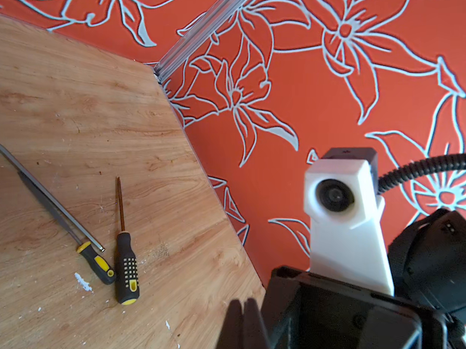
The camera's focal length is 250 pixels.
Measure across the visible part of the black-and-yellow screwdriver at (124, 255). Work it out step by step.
Actual span ~ 18.7 cm
Endpoints: (120, 182), (128, 304)
Span in pixels = sqrt((128 - 120)**2 + (304 - 182)**2) = 122 px
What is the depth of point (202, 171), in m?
0.668
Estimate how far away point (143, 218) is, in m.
0.440
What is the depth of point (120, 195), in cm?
41.5
